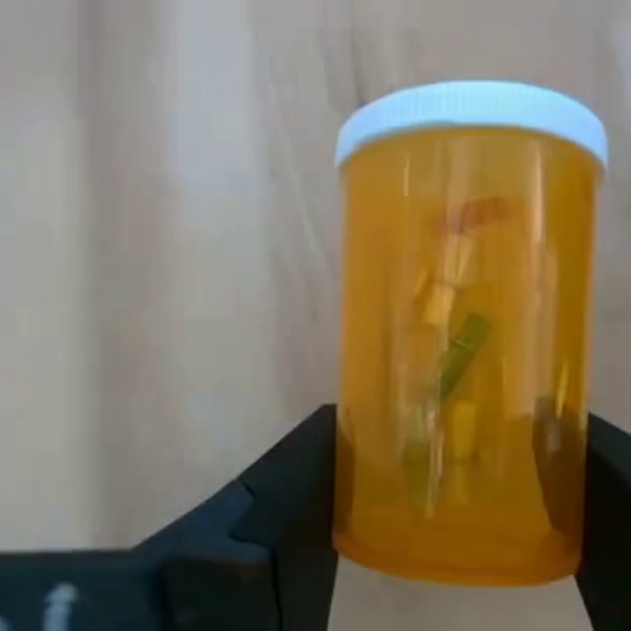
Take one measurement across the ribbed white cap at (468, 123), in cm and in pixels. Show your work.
True span ≈ 3.8 cm
Edges: (344, 123), (602, 123)
Span in pixels = 602 - 344 = 258 px
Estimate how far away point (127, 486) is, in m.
0.119
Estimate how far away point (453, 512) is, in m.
0.072
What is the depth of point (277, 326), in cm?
12.5
